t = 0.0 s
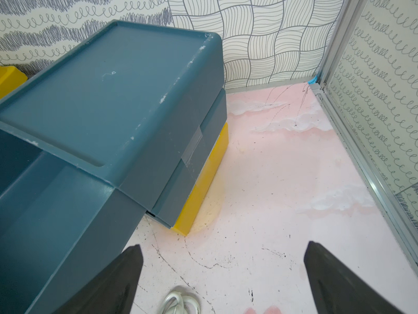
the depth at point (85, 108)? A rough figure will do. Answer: 0.18m
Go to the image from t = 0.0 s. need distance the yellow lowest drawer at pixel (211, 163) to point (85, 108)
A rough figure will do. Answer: 0.20m
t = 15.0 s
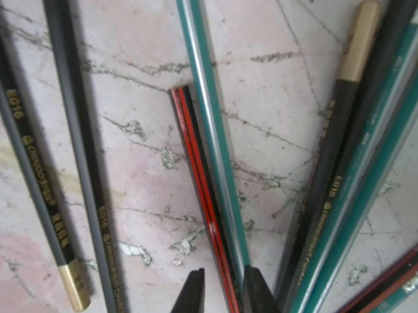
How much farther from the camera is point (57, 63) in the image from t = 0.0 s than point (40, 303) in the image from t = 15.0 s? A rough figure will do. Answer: 0.11m
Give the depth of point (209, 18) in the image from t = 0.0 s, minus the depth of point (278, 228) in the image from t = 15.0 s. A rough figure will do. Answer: 0.27m
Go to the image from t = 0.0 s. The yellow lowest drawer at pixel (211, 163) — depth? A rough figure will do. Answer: 0.32m
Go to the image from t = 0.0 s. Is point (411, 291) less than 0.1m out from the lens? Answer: nope
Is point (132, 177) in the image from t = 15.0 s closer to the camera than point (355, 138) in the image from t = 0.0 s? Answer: yep
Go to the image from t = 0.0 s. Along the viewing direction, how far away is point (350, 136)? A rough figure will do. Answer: 0.39m
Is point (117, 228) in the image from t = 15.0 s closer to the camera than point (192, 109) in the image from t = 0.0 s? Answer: yep
